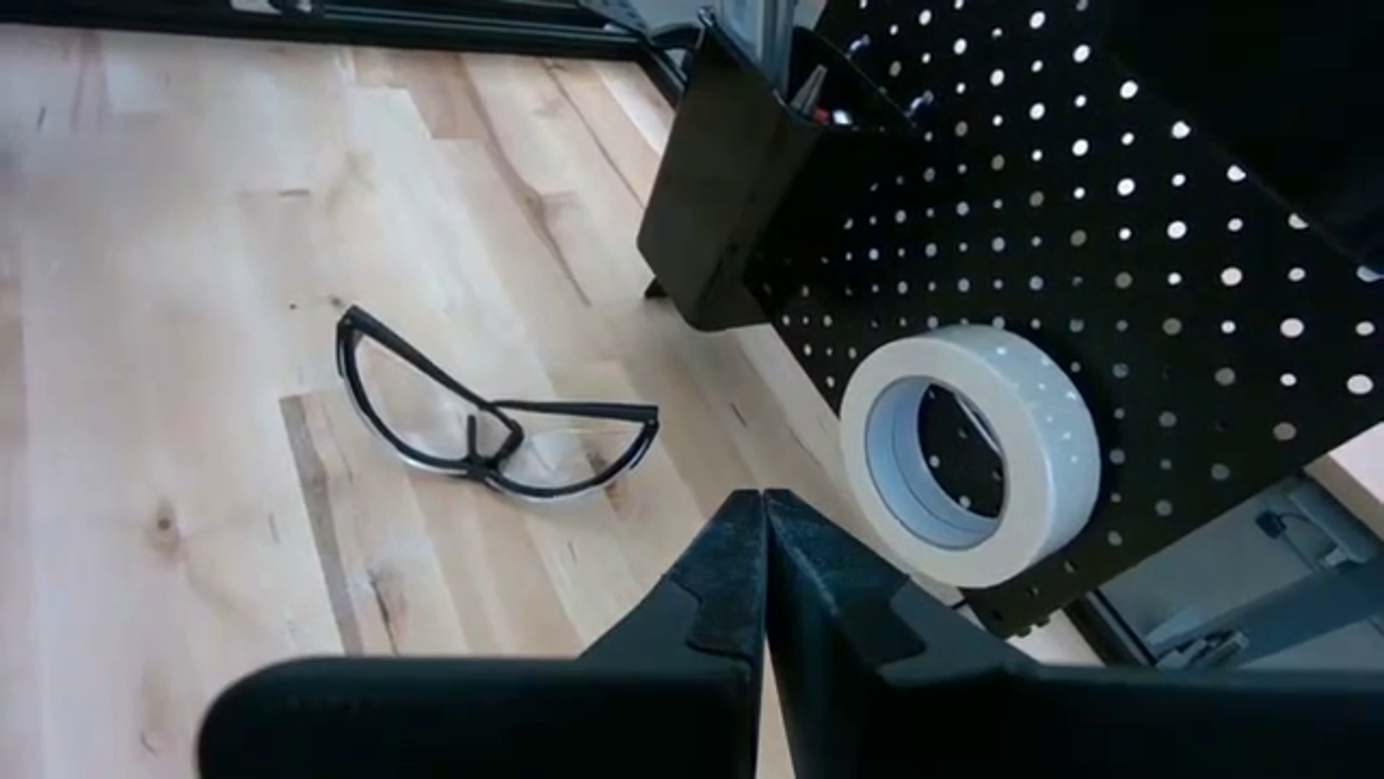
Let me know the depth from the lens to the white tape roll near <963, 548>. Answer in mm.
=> Approximately 309 mm.
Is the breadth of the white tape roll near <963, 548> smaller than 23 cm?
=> Yep.
